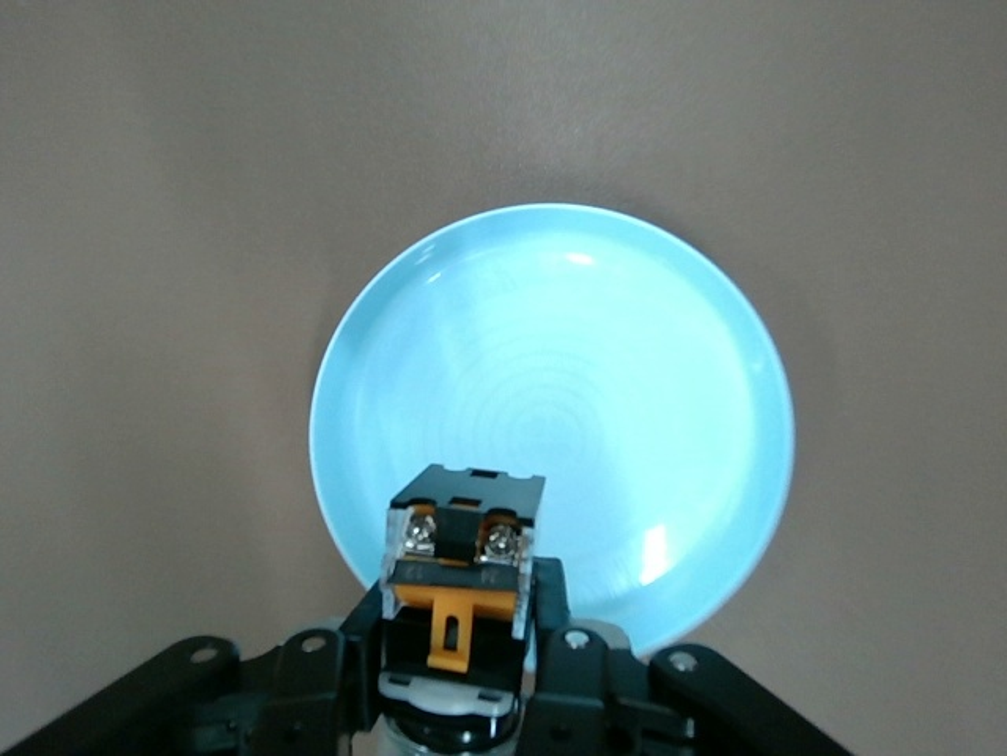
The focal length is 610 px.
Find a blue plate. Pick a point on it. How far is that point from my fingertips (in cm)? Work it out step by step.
Where the fingertips would meet: at (470, 615), depth ≈ 16.4 cm
Blue plate: at (560, 342), depth ≈ 24.5 cm
Forward = object depth − fingertip depth = 24.5 − 16.4 = 8.1 cm
Right of the fingertips ≈ 3.1 cm
Down from the fingertips ≈ -7.9 cm
Total distance = √(forward² + right² + down²) = √(8.1² + 3.1² + (-7.9)²) = 11.7 cm
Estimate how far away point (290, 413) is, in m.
0.256
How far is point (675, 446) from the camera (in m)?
0.250
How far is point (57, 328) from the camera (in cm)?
25.2
